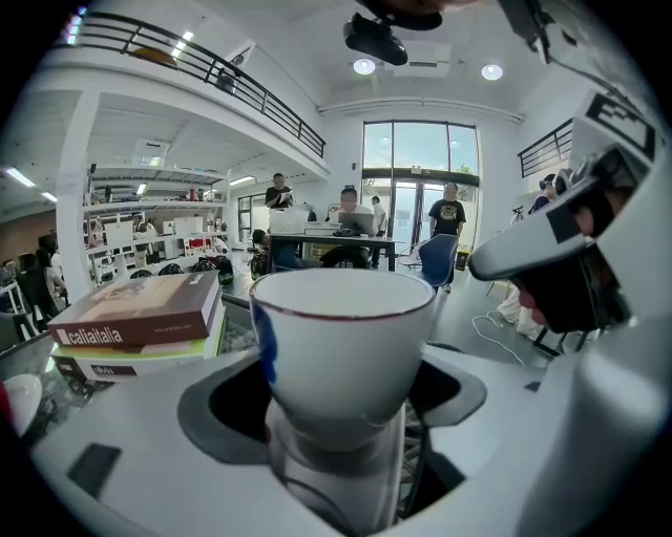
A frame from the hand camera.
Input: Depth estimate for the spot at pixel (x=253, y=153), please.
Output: 3.05 meters
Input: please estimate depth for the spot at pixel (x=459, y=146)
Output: 3.25 meters
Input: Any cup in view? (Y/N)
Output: Y
